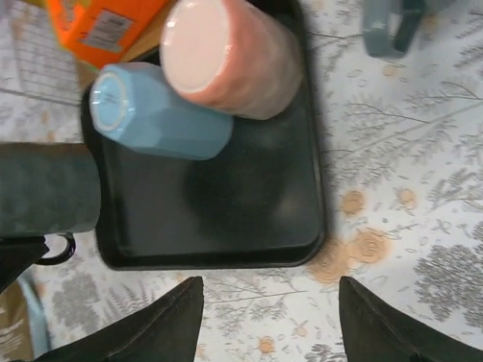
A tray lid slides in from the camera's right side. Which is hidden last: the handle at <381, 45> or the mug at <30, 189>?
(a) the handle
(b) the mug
b
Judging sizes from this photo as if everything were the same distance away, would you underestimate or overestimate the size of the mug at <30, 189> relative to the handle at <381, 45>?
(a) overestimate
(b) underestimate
b
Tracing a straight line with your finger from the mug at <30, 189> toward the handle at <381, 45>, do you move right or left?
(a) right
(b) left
a
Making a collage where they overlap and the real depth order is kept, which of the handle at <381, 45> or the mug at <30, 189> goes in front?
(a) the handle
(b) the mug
a
